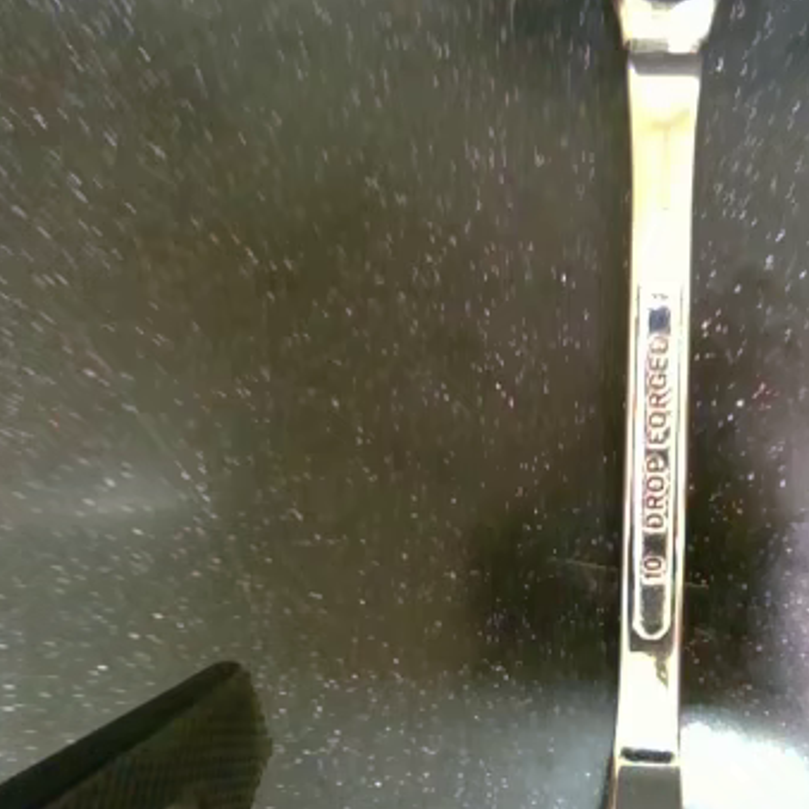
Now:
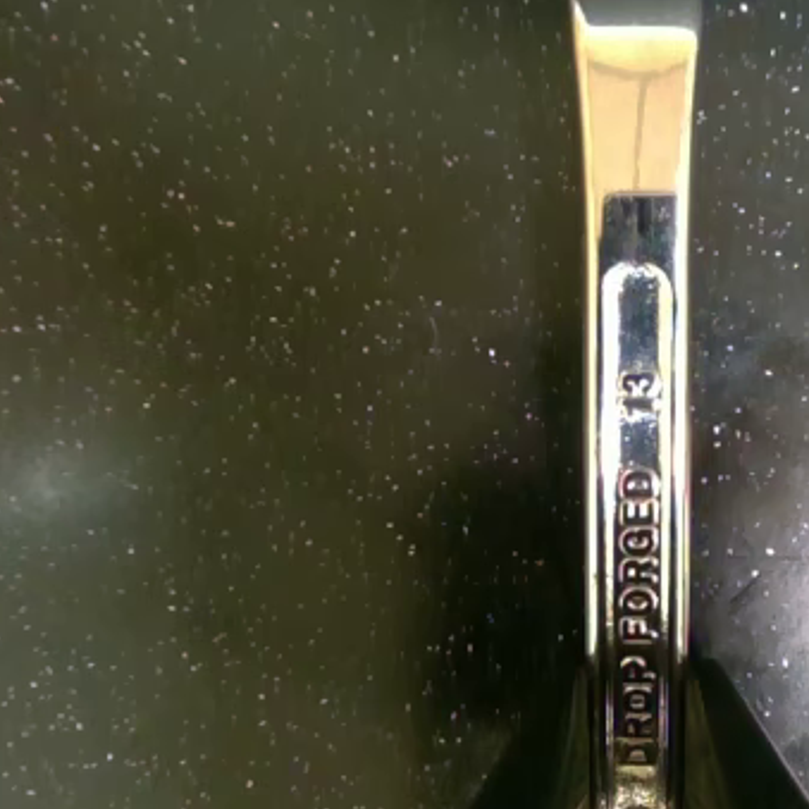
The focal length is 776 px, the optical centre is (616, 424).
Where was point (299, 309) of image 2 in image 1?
[445, 252]
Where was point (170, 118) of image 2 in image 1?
[369, 137]
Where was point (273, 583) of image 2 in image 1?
[422, 422]
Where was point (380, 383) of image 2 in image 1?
[493, 297]
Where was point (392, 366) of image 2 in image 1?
[501, 287]
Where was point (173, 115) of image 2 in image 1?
[371, 136]
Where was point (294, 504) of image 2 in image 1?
[438, 373]
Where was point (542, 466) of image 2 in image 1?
[594, 348]
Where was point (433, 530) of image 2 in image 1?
[524, 389]
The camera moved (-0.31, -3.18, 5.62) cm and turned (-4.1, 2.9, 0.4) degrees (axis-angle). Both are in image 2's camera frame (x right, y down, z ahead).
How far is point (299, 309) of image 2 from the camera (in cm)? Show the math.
Match in image 1: (445, 252)
Lens distortion: small
With the camera's turn undone = (445, 252) rotated by (4.1, -2.9, -0.4) degrees = (398, 191)
Disparity in y = 191 − 309 = -118 px
Pixels from centre = 191 − 424 = -233 px
Depth = (focal length × move down − pixels from centre × move ahead) / disparity = (776 × (-3.18) − (-233) × 5.62) / (-118) = (-2467.68 − (-1309.46)) / (-118) = -1158.22 / (-118) = 9.8 cm
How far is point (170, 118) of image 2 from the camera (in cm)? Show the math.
Match in image 1: (369, 137)
Lens distortion: small
With the camera's turn undone = (369, 137) rotated by (4.1, -2.9, -0.4) degrees = (314, 68)
Disparity in x = 314 − 170 = 144 px
Pixels from centre = 314 − 616 = -302 px
Depth = (focal length × move right − pixels from centre × move ahead) / disparity = (776 × (-0.31) − (-302) × 5.62) / 144 = (-240.56 − (-1697.24)) / 144 = 1456.68 / 144 = 10.1 cm
